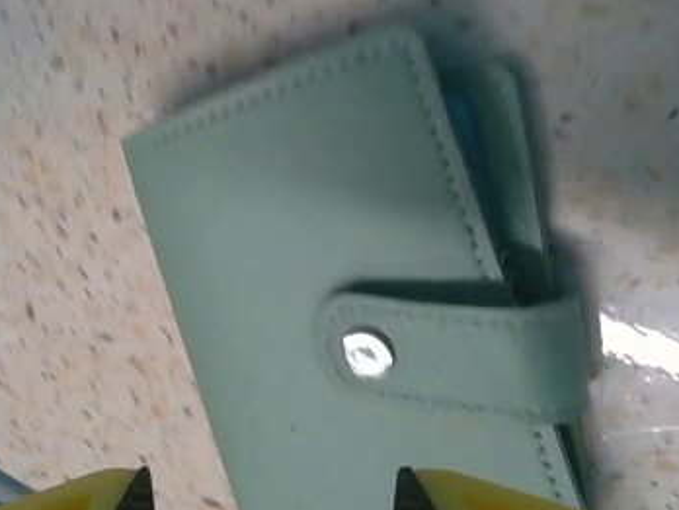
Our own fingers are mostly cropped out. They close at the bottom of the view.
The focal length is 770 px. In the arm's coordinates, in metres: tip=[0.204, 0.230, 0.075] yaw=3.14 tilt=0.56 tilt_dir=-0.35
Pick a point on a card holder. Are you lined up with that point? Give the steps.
Card holder: at (379, 311)
Going straight down, the gripper lands at: (419, 347)
Error right in the image ~ -0.008 m
Error up in the image ~ 0.006 m
Image right, in the arm's axes = (cos(yaw), sin(yaw)) = (cos(3.14), sin(3.14)) = (-1.000, 0.002)
Image up, in the arm's axes = (-sin(yaw), cos(yaw)) = (-0.002, -1.000)
Move = error right * image right + error up * image up = -0.008 * (-1.000, 0.002) + 0.006 * (-0.002, -1.000) = (0.008, -0.006) m
New position = tip + move = (0.204, 0.230) + (0.008, -0.006) = (0.212, 0.224) m
Distance to move = sqrt(0.008**2 + (-0.006)**2) = 0.010 m
Lined up (within 0.02 m)? 0.010 < 0.02, so yes
